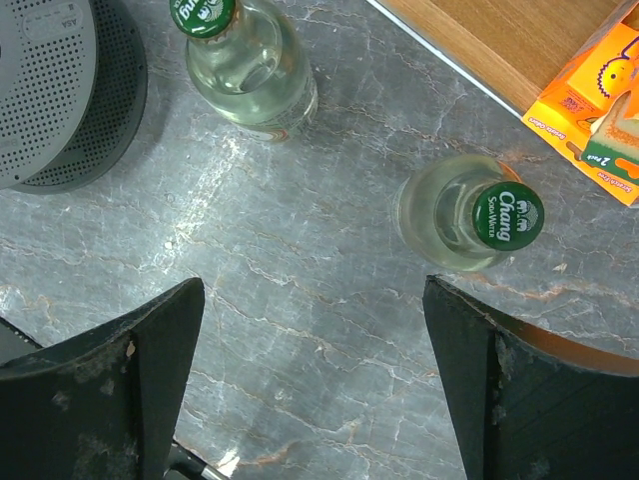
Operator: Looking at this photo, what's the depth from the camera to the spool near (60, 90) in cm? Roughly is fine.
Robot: Maybe 27cm.
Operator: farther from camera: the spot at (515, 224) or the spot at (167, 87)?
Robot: The spot at (167, 87), it's more distant.
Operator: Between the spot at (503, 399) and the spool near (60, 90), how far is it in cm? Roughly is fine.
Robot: The distance is about 32cm.
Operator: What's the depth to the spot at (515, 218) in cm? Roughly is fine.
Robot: The camera is 15cm from the spot at (515, 218).
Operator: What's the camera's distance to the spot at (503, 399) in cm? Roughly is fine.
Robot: Approximately 9cm.
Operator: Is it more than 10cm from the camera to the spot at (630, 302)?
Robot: Yes
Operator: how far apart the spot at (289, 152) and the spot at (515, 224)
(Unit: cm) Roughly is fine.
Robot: Around 21cm, point to point.
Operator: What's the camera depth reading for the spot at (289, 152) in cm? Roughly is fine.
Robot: The camera is 32cm from the spot at (289, 152).
